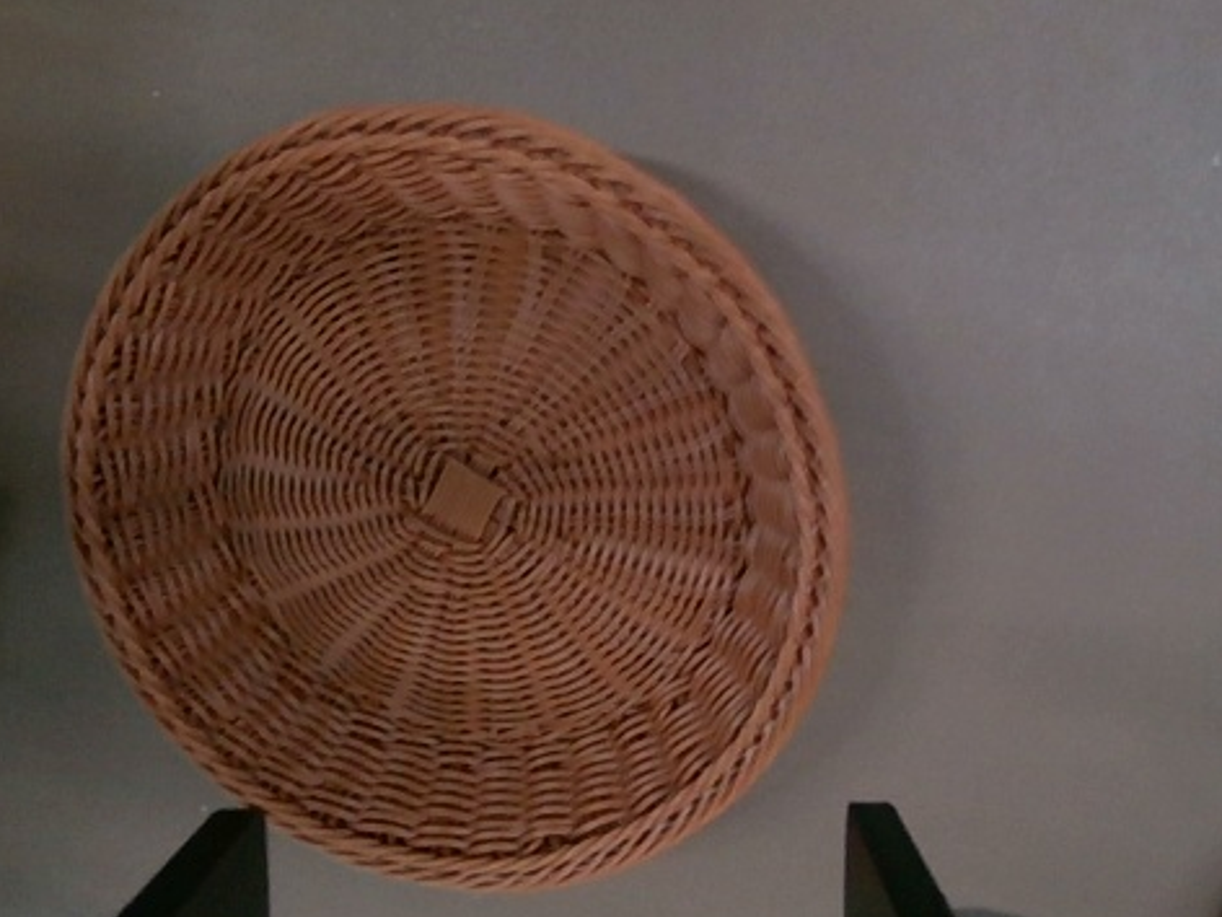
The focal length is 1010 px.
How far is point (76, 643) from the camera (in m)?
0.454
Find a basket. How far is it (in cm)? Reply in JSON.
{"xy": [454, 480], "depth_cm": 39.4}
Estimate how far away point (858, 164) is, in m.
0.370
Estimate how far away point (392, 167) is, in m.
0.345
